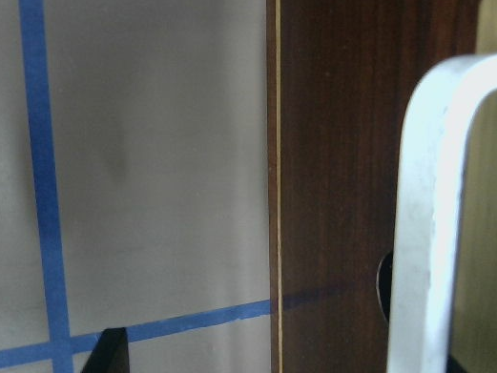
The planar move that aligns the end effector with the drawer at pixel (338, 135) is 3.6 cm right and 7.1 cm up.
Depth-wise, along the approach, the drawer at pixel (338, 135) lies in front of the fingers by 4.0 cm.
